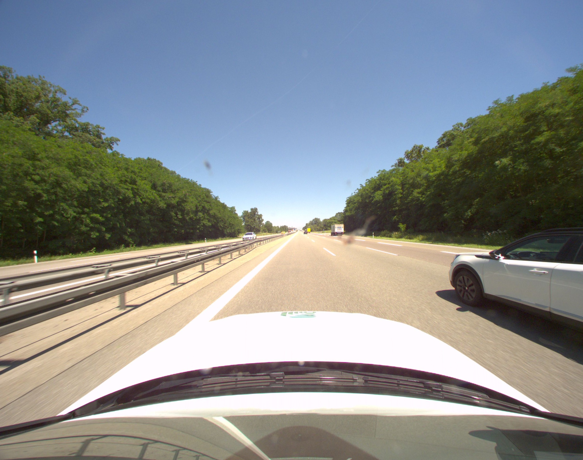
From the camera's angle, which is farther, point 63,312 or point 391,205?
point 391,205

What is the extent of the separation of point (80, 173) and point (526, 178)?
48.7m

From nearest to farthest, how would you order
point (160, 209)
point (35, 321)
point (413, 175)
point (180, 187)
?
point (35, 321)
point (413, 175)
point (160, 209)
point (180, 187)

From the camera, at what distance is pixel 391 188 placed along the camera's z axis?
151 ft

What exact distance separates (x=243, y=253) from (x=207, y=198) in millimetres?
52256

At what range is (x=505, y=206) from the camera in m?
21.0

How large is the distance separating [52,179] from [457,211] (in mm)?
46869

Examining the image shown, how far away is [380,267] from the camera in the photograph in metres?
9.00

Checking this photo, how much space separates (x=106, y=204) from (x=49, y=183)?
5320 millimetres

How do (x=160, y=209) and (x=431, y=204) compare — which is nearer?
(x=431, y=204)

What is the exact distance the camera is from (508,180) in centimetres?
2003

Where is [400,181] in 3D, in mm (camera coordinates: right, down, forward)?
(20584, -9138, 42938)

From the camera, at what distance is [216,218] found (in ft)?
228

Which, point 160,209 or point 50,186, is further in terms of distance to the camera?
point 160,209

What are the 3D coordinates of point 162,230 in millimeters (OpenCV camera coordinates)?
(-28344, 432, 46322)

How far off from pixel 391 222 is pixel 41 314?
56.8 meters

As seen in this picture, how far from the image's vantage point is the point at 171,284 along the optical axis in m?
6.54

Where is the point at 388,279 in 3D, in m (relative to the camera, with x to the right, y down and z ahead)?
(2.82, 1.54, 6.63)

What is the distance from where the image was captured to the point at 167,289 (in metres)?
6.03

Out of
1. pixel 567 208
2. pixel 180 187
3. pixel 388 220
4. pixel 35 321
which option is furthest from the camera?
pixel 388 220

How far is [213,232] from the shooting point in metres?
76.5

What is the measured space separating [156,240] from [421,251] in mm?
48628

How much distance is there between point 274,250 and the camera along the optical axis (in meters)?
17.2
